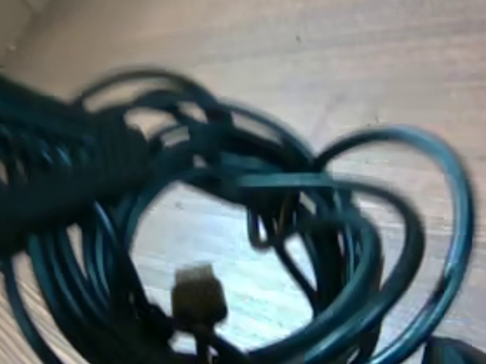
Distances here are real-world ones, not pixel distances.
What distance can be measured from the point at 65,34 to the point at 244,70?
38.6cm

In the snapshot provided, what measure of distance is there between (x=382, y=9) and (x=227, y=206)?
0.657 ft

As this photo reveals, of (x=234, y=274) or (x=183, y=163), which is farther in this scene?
(x=234, y=274)

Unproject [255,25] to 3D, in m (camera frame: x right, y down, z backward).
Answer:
(0.010, -0.150, -0.540)

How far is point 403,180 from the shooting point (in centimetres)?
36.4

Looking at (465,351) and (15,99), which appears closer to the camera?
(465,351)

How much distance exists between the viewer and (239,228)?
40.6 cm

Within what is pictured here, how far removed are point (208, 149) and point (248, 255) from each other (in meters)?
0.244

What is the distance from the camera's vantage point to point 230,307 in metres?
0.372

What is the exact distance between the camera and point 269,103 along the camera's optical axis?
18.33 inches

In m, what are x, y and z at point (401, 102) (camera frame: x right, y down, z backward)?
(0.105, -0.055, -0.398)

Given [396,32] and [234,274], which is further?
[396,32]

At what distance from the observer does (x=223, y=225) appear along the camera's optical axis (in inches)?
16.38

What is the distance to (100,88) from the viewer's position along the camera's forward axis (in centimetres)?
61.6

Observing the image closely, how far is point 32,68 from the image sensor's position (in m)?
0.762

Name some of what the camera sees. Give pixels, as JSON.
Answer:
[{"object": "small plug", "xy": [201, 293]}]

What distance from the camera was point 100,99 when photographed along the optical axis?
61.7cm

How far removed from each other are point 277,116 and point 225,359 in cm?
32.4
